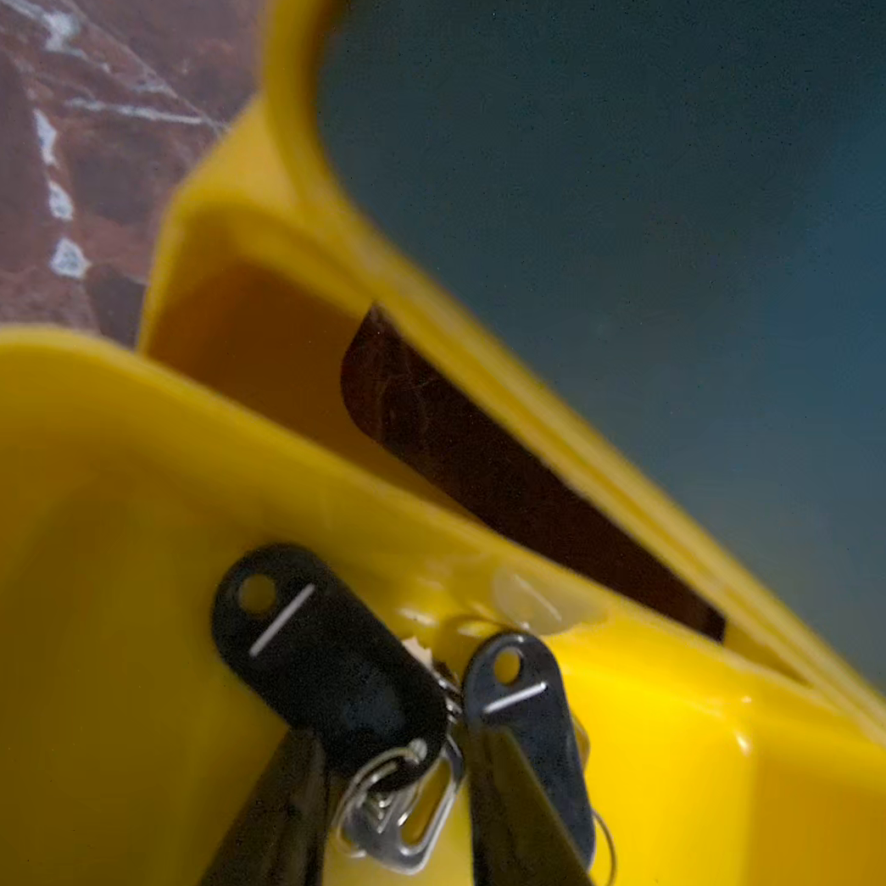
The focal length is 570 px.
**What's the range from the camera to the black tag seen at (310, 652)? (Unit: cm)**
~10.1 cm

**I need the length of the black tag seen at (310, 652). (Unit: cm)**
~5.0 cm

